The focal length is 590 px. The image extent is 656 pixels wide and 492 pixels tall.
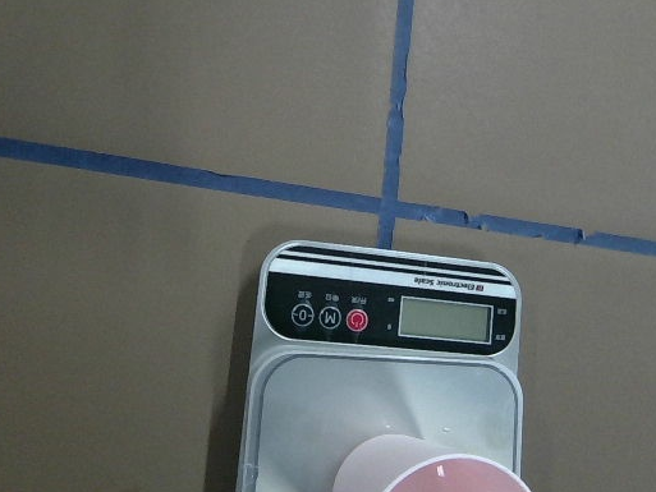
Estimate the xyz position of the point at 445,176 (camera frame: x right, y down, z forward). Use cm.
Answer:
(7.0, -4.1, 35.3)

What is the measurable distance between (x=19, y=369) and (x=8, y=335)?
0.059 ft

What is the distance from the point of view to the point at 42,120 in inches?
12.25

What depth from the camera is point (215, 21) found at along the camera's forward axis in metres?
0.332

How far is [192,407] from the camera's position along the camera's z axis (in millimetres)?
315

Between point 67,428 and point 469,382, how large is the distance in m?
0.205

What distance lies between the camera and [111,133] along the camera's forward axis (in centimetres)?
31.7

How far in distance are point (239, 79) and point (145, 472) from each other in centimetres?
21.3

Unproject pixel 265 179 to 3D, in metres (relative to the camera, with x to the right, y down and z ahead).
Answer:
(-0.035, -0.037, 0.332)

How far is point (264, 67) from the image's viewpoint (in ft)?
1.102

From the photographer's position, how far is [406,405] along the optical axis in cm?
30.5

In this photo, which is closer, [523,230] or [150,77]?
[150,77]

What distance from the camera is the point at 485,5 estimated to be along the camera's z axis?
14.42 inches

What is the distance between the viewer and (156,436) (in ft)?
1.020

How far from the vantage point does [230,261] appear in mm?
325

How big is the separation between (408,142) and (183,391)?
0.187 m

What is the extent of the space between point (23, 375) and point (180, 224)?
0.106 m

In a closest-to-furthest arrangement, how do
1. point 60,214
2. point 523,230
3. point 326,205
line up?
point 60,214 < point 326,205 < point 523,230

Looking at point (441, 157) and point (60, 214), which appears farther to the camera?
point (441, 157)

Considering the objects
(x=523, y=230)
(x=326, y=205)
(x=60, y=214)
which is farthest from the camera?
(x=523, y=230)

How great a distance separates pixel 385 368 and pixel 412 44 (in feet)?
0.632

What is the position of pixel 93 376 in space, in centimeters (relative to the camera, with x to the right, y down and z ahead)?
(-11.8, 6.6, 30.7)

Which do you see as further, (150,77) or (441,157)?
(441,157)
